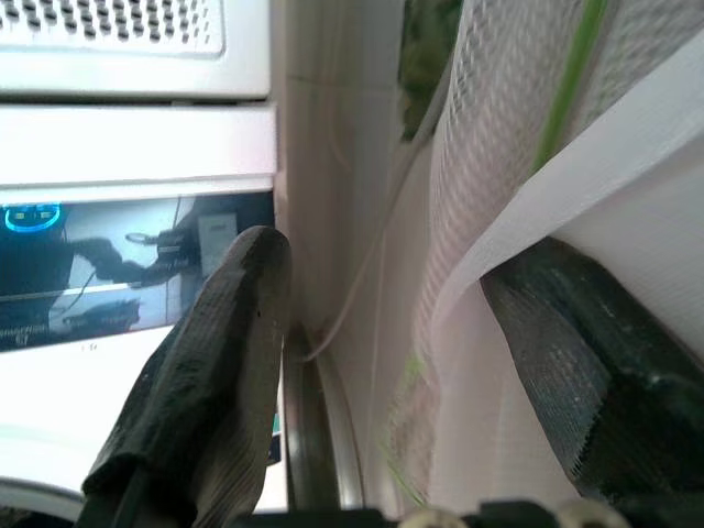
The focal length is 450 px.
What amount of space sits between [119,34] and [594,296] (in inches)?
10.74

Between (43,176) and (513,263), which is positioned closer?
(513,263)

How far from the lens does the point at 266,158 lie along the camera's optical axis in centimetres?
31.4

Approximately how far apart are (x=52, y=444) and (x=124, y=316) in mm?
106

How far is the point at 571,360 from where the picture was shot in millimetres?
64

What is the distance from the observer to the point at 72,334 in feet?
0.909

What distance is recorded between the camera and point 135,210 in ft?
0.901

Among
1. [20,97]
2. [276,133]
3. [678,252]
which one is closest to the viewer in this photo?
[678,252]

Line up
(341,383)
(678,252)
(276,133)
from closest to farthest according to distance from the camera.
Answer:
(678,252)
(276,133)
(341,383)

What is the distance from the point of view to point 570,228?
0.078 meters

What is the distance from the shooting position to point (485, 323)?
0.103 meters

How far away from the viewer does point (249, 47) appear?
28.0 centimetres

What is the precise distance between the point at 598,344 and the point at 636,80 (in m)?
0.046

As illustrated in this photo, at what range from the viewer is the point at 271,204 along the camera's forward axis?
1.084ft

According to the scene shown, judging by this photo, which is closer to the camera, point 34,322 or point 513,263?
point 513,263

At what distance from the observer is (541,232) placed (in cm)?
7.8

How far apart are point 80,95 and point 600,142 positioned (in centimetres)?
27.1

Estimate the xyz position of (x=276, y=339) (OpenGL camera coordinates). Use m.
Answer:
(-0.014, -0.016, -0.083)

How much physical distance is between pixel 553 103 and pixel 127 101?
0.829 ft

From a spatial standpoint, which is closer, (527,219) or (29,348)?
(527,219)

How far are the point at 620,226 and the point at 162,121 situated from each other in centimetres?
26.4

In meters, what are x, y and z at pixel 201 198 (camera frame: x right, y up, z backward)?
(-0.097, 0.037, -0.291)

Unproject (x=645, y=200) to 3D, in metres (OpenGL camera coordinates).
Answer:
(0.045, 0.008, -0.067)
